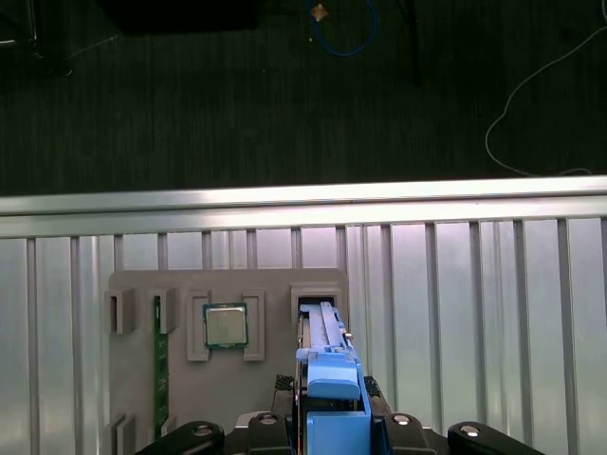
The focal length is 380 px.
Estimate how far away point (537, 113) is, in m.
1.18
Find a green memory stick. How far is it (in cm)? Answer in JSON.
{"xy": [159, 366], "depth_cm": 30.6}
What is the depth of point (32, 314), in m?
0.33
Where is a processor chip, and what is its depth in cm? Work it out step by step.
Pixel: (227, 325)
Edge pixels: (224, 303), (226, 348)
Span in the image = √((226 - 224)² + (348 - 303)²) = 45 px
Physical span ≈ 3.7 cm
Distance = focal length · physical span / span in the image = 380 · 3.7 / 45 = 31.2 cm
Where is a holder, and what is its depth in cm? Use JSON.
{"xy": [274, 283], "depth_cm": 32.3}
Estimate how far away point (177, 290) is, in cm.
32.1
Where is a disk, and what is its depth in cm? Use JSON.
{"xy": [332, 385], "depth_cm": 12.5}
